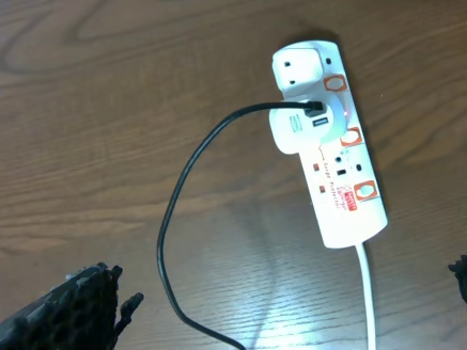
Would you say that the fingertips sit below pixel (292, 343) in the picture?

no

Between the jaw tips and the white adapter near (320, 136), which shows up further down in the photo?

the jaw tips

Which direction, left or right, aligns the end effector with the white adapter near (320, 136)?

right

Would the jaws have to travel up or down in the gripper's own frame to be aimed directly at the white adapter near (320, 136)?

down

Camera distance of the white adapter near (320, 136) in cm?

30.9

